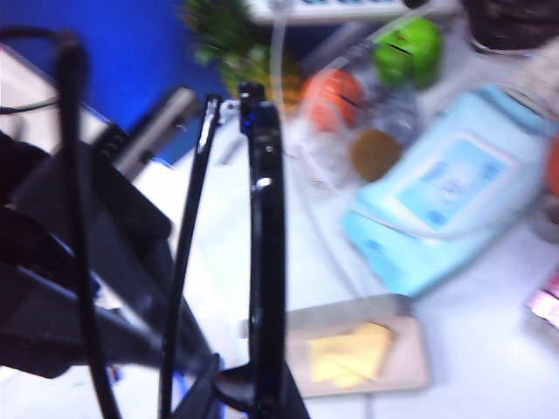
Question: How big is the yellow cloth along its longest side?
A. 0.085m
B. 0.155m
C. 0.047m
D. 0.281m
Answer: A.

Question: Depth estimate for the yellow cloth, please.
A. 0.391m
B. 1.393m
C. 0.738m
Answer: A.

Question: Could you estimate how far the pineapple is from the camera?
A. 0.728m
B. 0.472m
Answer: B.

